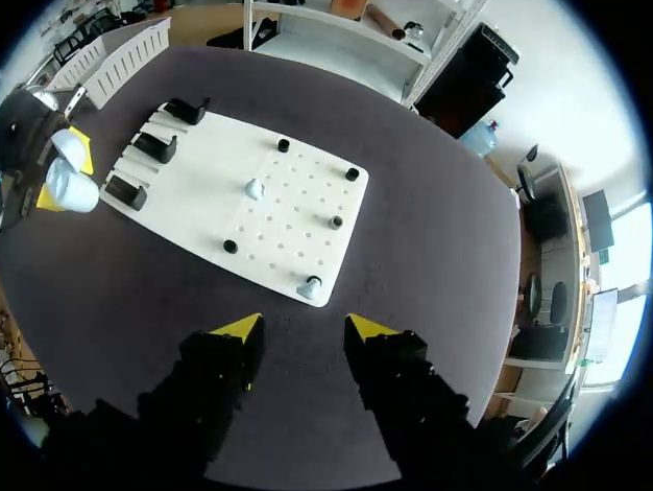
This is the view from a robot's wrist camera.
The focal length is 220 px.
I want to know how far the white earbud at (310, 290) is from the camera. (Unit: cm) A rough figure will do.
17cm
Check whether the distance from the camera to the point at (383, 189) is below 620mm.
yes
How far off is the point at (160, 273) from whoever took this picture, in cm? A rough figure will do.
17cm
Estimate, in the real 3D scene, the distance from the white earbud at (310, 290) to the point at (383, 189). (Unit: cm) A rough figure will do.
15cm
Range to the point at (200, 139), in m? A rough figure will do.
0.20m
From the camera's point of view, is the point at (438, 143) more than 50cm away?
no
